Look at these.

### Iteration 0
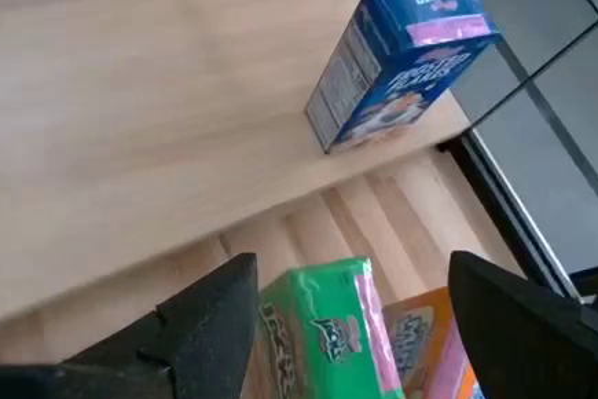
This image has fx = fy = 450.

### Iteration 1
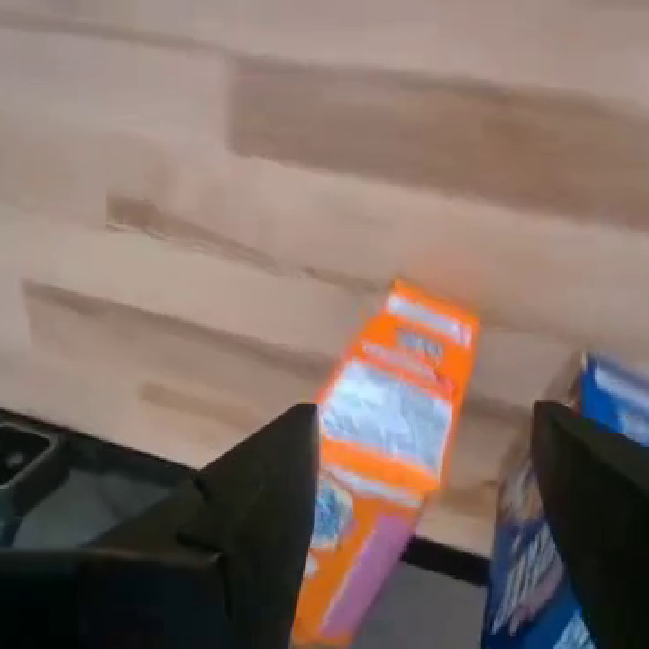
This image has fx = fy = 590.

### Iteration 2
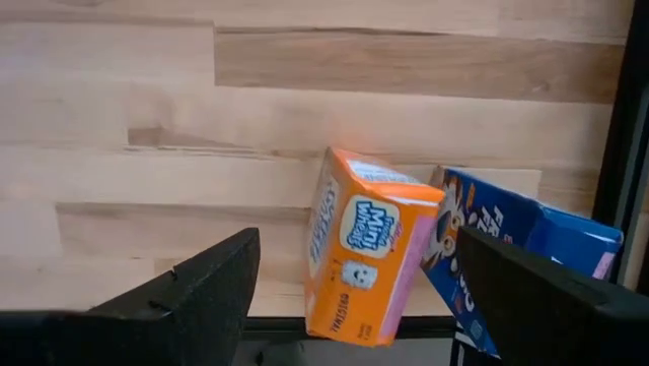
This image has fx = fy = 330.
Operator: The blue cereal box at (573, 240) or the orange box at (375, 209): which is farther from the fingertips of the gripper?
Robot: blue cereal box
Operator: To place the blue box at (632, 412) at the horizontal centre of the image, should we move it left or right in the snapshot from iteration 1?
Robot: left
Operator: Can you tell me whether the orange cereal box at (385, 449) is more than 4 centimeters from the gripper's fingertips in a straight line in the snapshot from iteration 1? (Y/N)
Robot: Y
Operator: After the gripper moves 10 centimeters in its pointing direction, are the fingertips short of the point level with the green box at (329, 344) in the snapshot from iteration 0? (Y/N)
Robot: N
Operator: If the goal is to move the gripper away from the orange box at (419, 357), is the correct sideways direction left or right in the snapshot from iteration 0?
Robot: left
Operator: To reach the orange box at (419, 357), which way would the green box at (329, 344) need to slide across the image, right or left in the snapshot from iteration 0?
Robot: right
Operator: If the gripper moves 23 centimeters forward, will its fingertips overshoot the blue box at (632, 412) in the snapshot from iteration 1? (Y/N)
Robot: Y
